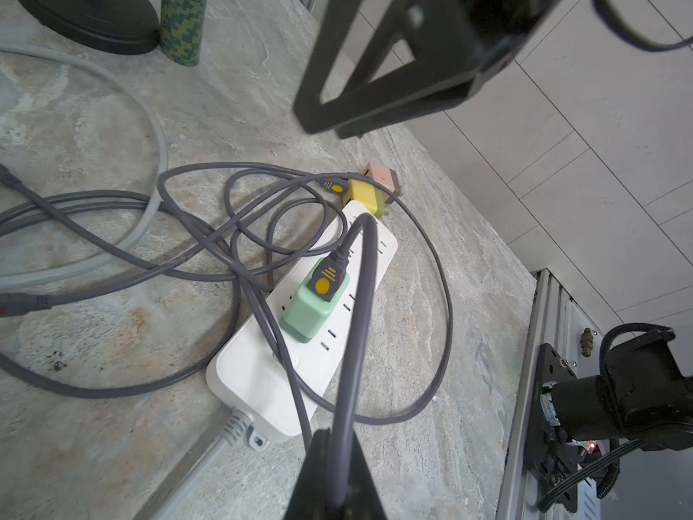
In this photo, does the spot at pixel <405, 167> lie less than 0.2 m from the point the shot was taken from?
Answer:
No
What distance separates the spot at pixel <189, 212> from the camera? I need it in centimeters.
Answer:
It's 23.6 cm away.
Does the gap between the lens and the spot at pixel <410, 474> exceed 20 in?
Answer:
No
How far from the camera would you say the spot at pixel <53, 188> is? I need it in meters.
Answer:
Roughly 0.191 m from the viewpoint.
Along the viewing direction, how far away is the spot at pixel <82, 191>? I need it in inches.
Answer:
Estimated at 7.9 in.
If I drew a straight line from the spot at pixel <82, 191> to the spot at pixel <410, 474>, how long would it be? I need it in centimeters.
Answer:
Somewhere around 32.1 cm.
